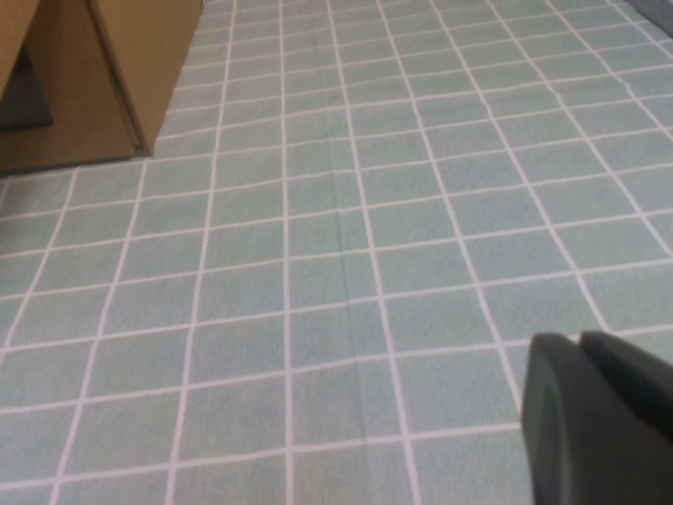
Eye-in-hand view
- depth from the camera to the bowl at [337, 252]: Not found
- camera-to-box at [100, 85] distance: 39.0cm
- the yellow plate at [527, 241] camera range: No yellow plate in view
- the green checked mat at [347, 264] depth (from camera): 32.2cm
